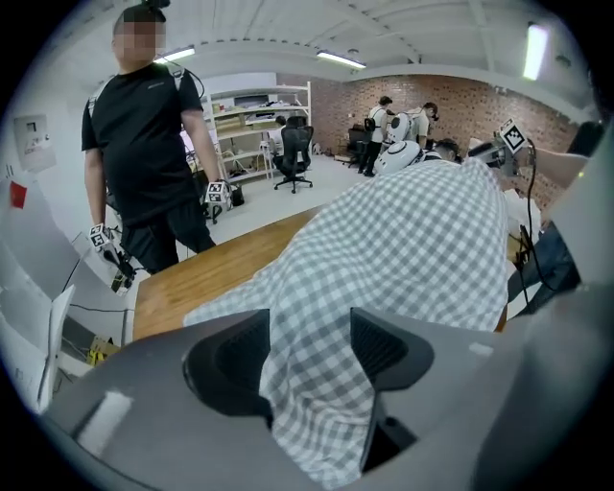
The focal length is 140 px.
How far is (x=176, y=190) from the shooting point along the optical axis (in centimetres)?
49.4

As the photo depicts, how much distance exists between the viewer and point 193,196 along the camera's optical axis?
55.8cm

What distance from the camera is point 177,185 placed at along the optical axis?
495mm

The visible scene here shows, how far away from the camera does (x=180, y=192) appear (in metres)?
0.510

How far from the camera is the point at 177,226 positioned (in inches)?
21.64

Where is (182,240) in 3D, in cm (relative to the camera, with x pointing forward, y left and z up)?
(59.6, 63.2, 0.1)

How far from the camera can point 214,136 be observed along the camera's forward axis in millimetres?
2075

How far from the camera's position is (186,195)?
532 mm

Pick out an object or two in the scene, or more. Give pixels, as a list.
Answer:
- checked cloth (403, 240)

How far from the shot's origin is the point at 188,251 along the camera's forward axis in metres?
1.260
